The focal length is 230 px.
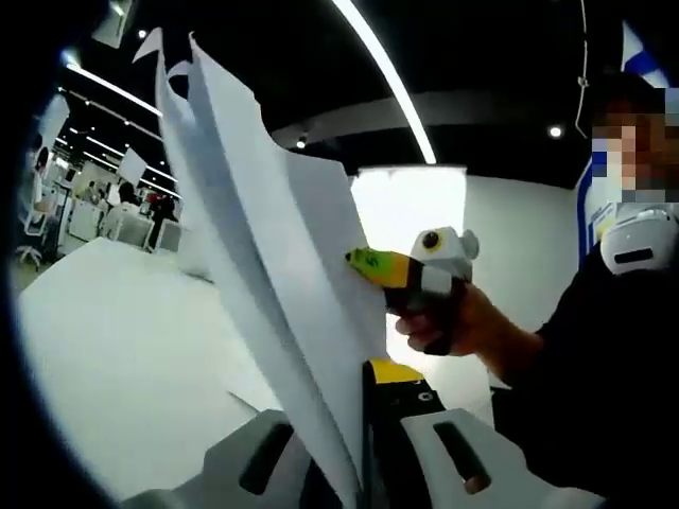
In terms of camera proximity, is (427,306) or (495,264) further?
(495,264)

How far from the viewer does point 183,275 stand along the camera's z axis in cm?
57.0

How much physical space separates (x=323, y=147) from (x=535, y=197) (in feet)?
11.26

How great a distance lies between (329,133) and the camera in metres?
2.79

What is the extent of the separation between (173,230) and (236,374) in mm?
2291

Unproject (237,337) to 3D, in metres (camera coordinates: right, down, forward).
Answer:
(-0.185, 0.126, 0.288)

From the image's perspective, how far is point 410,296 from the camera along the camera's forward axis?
215 millimetres

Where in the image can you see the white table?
(117, 350)

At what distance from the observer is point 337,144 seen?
342.5cm

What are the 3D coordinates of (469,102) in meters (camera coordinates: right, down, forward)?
(1.217, -1.672, 1.800)

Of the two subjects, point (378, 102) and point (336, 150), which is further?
point (336, 150)

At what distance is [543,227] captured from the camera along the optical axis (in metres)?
2.02

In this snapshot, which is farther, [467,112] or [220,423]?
[467,112]

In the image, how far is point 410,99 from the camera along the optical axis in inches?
66.47

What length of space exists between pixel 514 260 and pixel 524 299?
47.8 cm

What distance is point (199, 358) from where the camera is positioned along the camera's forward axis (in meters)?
0.18

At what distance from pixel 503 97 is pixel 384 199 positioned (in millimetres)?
2227

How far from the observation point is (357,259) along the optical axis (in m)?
0.17
